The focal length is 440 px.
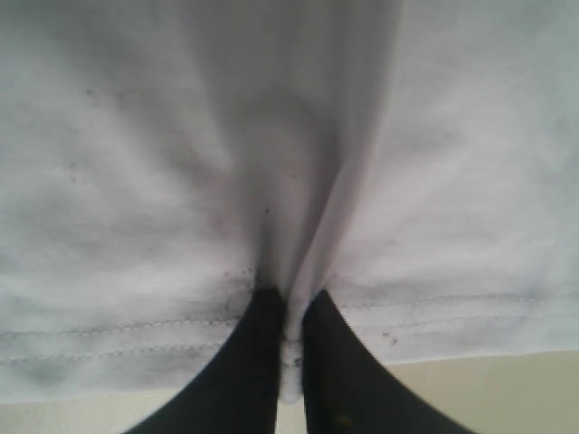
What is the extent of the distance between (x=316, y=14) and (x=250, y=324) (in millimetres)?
68

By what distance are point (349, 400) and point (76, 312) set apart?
0.078 m

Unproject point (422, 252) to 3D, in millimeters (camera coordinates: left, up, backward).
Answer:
(-38, -15, -128)

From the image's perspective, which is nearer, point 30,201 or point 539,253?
point 30,201

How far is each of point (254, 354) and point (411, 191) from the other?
0.202 feet

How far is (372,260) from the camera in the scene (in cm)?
12.5

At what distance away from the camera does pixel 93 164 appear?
103 mm

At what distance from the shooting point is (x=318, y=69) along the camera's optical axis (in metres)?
0.105

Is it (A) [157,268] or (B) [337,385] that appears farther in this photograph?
(A) [157,268]

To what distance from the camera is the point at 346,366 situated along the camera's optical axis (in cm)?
8.0

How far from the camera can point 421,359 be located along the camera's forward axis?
0.139 metres

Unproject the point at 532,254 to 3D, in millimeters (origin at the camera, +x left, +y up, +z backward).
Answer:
(-75, -17, -138)

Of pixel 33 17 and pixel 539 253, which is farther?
pixel 539 253

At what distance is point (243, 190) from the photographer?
0.111 m

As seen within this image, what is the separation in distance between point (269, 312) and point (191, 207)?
0.032m

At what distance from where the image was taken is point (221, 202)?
0.112m

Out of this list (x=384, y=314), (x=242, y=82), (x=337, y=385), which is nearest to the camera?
(x=337, y=385)

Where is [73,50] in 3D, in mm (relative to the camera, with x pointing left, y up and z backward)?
(44, 31, -93)

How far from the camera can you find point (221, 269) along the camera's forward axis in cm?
11.8

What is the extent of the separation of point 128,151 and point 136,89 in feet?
0.047

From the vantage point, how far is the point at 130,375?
0.120 m

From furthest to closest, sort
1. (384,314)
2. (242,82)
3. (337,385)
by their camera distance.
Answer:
1. (384,314)
2. (242,82)
3. (337,385)

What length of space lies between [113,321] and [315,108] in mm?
76
